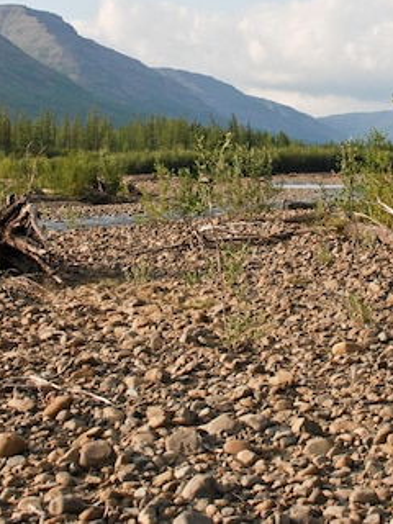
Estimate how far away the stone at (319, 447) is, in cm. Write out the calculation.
Edges: (304, 447), (334, 447)
Actual size: about 22.1 cm
Apparent size = 334 - 304 = 30 px
Focal length: about 820 px
Depth = focal length * actual size / apparent size = 820 * 22.1 / 30 = 604.1 cm
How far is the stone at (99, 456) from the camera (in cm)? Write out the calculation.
Edges: (78, 454), (115, 454)
Actual size: about 26.8 cm
Apparent size = 115 - 78 = 37 px
Depth = focal length * actual size / apparent size = 820 * 26.8 / 37 = 593.9 cm
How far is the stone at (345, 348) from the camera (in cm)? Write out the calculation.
Edges: (330, 351), (362, 345)
Actual size: about 32.7 cm
Apparent size = sqrt((362 - 330)^2 + (351 - 345)^2) = 33 px
Depth = focal length * actual size / apparent size = 820 * 32.7 / 33 = 812.5 cm
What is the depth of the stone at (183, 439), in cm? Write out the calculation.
Edges: (165, 441), (202, 441)
Actual size: about 27.9 cm
Apparent size = 202 - 165 = 37 px
Depth = focal length * actual size / apparent size = 820 * 27.9 / 37 = 618.3 cm
